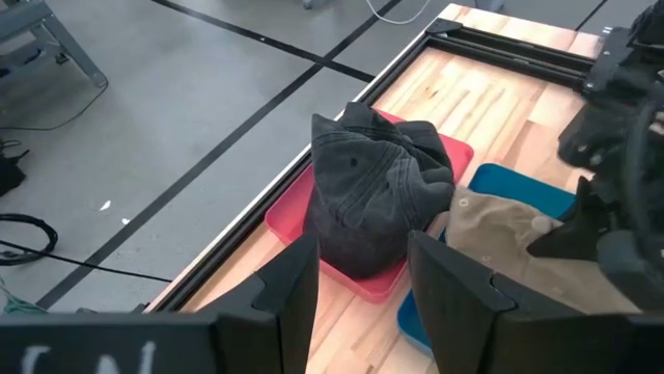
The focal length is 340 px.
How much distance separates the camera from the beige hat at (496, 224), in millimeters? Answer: 327 mm or so.
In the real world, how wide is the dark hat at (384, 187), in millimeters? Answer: Maybe 157 mm.
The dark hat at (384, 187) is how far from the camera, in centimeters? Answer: About 39.0 cm.
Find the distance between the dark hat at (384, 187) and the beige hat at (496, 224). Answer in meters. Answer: Best guess: 0.124 m.
